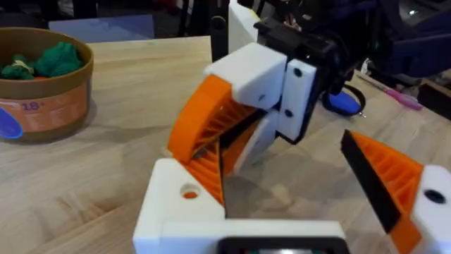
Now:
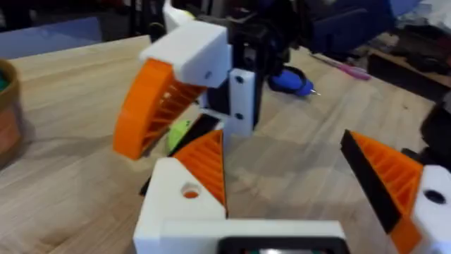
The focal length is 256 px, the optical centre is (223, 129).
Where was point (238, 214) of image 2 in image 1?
hidden
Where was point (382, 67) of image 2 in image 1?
[435, 100]
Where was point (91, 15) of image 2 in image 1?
[147, 12]
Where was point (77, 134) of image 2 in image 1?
[132, 117]
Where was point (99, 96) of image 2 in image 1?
[153, 86]
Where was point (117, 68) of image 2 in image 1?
[172, 63]
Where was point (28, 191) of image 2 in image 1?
[87, 160]
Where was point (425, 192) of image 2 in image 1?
on the gripper
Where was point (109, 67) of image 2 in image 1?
[165, 61]
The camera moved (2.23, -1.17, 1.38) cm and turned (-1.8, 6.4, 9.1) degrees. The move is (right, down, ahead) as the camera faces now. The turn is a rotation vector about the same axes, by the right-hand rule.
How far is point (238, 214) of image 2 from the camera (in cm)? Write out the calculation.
Same point in image 1: hidden, so can't triangulate
Depth ~ 33.3 cm
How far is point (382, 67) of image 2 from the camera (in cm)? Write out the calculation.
Same point in image 1: (435, 100)
Lens distortion: small
With the camera's turn undone = (435, 100) rotated by (1.8, -6.4, -9.1) degrees = (385, 66)
Parallax in x = 385 - 382 = 3 px, too small to triangulate
Depth ~ 167.9 cm
